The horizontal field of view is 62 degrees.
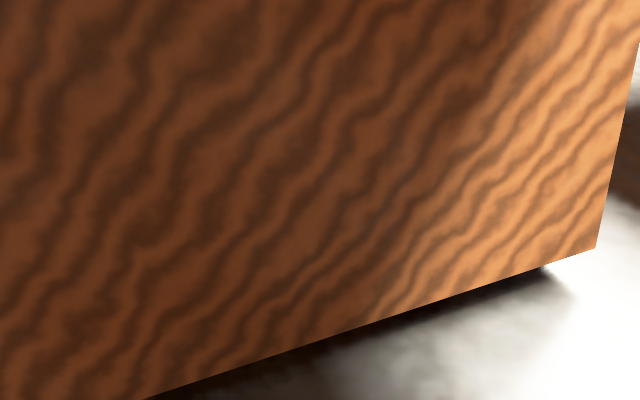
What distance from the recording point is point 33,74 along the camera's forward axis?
14.46 inches

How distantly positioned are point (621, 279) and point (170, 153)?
0.60m

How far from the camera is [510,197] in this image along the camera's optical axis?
0.58 metres

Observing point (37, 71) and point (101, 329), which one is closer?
point (37, 71)

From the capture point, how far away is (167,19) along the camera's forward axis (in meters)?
0.38

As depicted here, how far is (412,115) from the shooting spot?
1.591ft

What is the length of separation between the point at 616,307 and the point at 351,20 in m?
0.50

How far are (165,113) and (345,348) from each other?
375mm

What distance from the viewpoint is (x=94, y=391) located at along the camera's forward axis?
515 mm

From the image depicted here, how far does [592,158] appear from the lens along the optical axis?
0.59 m

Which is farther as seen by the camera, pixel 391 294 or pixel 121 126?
pixel 391 294

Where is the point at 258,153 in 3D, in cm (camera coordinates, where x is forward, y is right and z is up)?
(45.2, -5.2, 4.0)

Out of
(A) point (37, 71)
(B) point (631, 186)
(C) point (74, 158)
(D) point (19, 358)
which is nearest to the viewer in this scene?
(A) point (37, 71)

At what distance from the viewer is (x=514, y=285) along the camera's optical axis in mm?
712

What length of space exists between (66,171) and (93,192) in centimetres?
2.6

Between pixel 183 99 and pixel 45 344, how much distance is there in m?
0.26

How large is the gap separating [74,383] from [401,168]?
1.218 feet

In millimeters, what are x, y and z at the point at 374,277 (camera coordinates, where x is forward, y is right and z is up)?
(566, 58, -82)

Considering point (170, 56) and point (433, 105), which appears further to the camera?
point (433, 105)

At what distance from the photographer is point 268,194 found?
1.557 feet

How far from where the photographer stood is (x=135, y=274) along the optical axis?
0.47m

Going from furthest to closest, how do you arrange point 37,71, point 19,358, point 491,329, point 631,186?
point 631,186 > point 491,329 > point 19,358 > point 37,71

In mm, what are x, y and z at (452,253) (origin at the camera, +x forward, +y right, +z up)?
(588, 146, -59)
